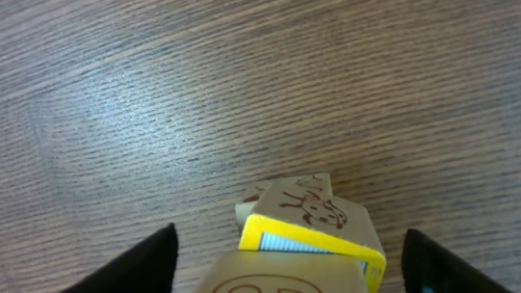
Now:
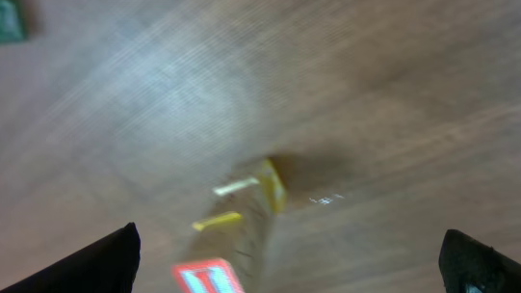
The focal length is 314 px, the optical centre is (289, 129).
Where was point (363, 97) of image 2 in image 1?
[515, 105]
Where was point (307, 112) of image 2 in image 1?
[415, 109]
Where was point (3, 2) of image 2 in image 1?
out of view
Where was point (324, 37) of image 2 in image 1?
out of view
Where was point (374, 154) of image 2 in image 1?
[508, 206]
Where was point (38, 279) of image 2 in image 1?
on the gripper
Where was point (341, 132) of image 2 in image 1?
[463, 156]
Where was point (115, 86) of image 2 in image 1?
out of view
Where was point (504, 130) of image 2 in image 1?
out of view
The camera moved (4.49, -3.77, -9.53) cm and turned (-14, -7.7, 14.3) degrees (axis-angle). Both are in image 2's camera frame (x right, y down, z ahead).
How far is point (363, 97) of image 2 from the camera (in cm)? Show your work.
In image 1: (515, 105)
Lens distortion: small
With the camera's turn undone = (515, 105) rotated by (14, 7.7, -14.3) degrees = (582, -57)
Shift in x = 582 - 363 = 219 px
Pixels from centre = 582 - 289 = 293 px
Depth = (focal length · move right - pixels from centre · move ahead) / shift = (314 · 4.49 - 293 · (-9.53)) / 219 = (1409.86 - (-2792.29)) / 219 = 4202.15 / 219 = 19.2 cm
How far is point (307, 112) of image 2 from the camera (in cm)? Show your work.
In image 1: (415, 109)
Lens distortion: small
With the camera's turn undone = (415, 109) rotated by (14, 7.7, -14.3) degrees = (456, -16)
Shift in x = 456 - 307 = 149 px
Pixels from centre = 456 - 289 = 167 px
Depth = (focal length · move right - pixels from centre · move ahead) / shift = (314 · 4.49 - 167 · (-9.53)) / 149 = (1409.86 - (-1591.51)) / 149 = 3001.37 / 149 = 20.1 cm
